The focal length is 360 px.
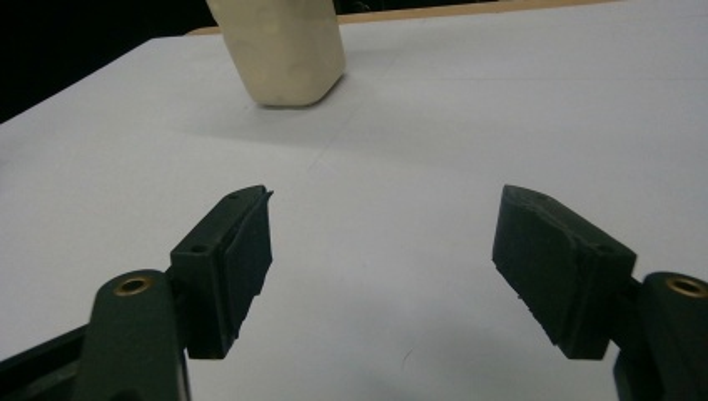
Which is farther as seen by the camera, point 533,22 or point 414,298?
point 533,22

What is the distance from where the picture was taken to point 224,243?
0.07m

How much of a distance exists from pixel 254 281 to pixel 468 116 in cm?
22.0

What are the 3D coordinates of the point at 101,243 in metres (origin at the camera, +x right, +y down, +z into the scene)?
(-0.175, 0.030, 0.250)

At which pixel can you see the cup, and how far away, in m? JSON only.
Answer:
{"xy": [286, 50], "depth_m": 0.284}

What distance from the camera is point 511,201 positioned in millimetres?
92

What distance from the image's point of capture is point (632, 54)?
0.902 ft

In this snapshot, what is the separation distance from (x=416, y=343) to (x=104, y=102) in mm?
497

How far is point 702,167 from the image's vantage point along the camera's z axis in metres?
0.19

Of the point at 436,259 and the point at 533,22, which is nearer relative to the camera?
the point at 436,259

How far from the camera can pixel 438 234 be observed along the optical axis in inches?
7.52

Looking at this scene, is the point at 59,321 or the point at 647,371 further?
the point at 59,321

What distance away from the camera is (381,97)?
310 mm

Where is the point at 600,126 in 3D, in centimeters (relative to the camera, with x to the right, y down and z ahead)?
(15.4, -4.6, 22.5)

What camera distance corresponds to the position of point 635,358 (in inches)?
2.49

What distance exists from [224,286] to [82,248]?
239 mm

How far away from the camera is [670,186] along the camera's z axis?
0.18 m

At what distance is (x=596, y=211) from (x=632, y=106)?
0.10 meters
